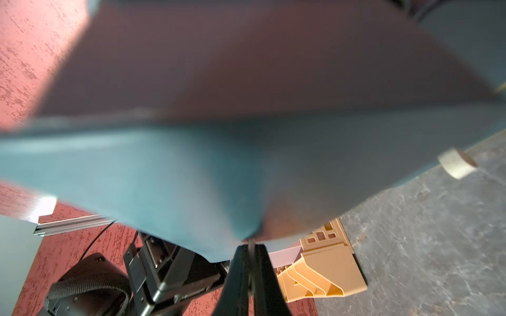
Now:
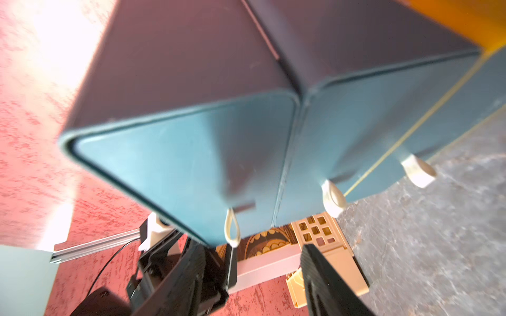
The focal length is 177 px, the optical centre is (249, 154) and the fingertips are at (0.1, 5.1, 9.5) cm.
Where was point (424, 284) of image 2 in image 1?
[433, 283]
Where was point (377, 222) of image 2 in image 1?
[386, 218]
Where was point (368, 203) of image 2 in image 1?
[378, 199]
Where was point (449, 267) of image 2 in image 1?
[467, 266]
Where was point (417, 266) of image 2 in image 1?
[427, 265]
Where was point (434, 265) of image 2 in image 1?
[448, 264]
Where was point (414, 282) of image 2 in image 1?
[421, 282]
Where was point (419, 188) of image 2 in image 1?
[443, 183]
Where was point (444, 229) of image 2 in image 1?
[467, 226]
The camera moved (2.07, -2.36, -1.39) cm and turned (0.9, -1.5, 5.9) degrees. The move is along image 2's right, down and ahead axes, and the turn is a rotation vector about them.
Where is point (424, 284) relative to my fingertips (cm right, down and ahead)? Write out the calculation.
Same point in image 1: (433, 283)
Lens distortion: small
With the camera's turn undone = (433, 283) rotated by (-0.9, 1.5, -5.9) degrees = (458, 270)
Shift in x = 458 - 424 = 34 px
Pixels from centre = 458 - 249 = 209 px
Depth = (focal length × move right - pixels from centre × move ahead) / shift = (177 × 2.07 - 209 × (-1.39)) / 34 = (366.39 - (-290.51)) / 34 = 656.9 / 34 = 19.3 cm
Right of the camera ≈ 19.2 cm
Down from the camera ≈ 13.2 cm
From the fingertips = (right, down, depth) - fingertips = (19.2, 13.2, 19.3) - (0.1, 5.1, 9.5) = (19.1, 8.1, 9.8) cm
If I closed now, would that point be between the fingertips? no
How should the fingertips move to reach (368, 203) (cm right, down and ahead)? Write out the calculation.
Same point in image 1: (378, 199)
Lens distortion: small
With the camera's turn undone = (378, 199) rotated by (-0.9, 1.5, -5.9) degrees = (390, 189)
Shift in x = 390 - 368 = 22 px
Pixels from centre = 390 - 249 = 141 px
Depth = (focal length × move right - pixels from centre × move ahead) / shift = (177 × 2.07 - 141 × (-1.39)) / 22 = (366.39 - (-195.99)) / 22 = 562.38 / 22 = 25.6 cm
Right of the camera ≈ 17.2 cm
Down from the camera ≈ 6.6 cm
From the fingertips = (right, down, depth) - fingertips = (17.2, 6.6, 25.6) - (0.1, 5.1, 9.5) = (17.1, 1.5, 16.1) cm
If I closed now, would that point be between the fingertips? no
